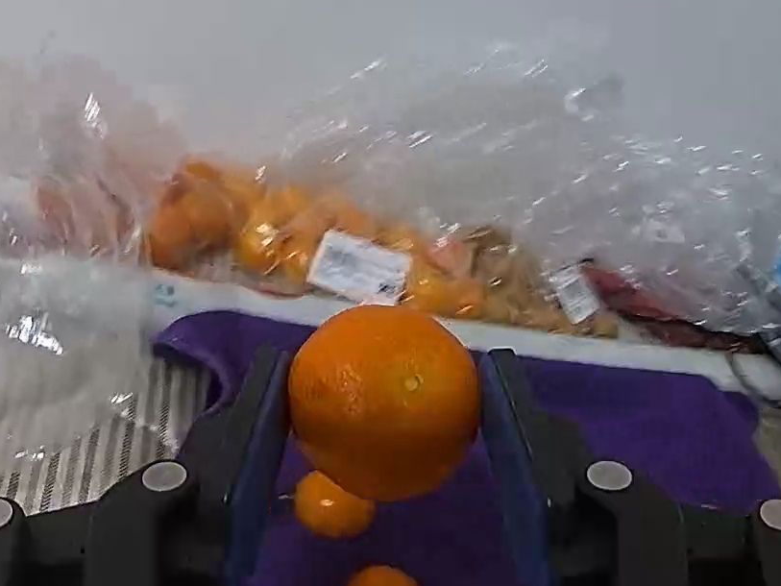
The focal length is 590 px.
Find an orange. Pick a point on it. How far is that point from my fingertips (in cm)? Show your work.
Where the fingertips would meet: pixel (384, 364), depth ~ 13.1 cm
Orange: pixel (380, 385), depth ~ 10.5 cm
Ahead = object depth - fingertip depth = 10.5 - 13.1 = -2.6 cm
Right of the fingertips ~ -0.1 cm
Down from the fingertips ~ -0.3 cm
Distance = sqrt(ahead**2 + right**2 + down**2) = sqrt((-2.6)**2 + (-0.1)**2 + (-0.3)**2) = 2.6 cm
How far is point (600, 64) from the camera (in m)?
0.452
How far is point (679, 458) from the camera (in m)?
0.310
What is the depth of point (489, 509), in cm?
25.9
